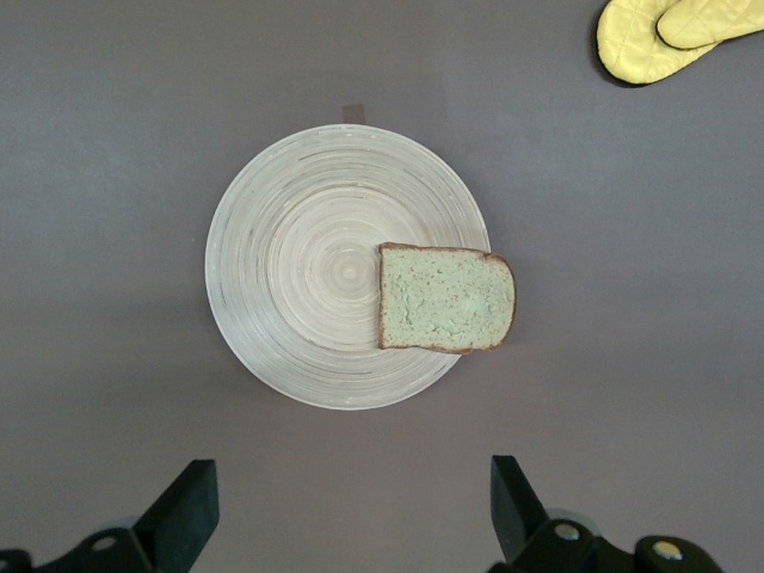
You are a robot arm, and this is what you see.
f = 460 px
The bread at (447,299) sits 33.2 centimeters from the gripper's fingertips.
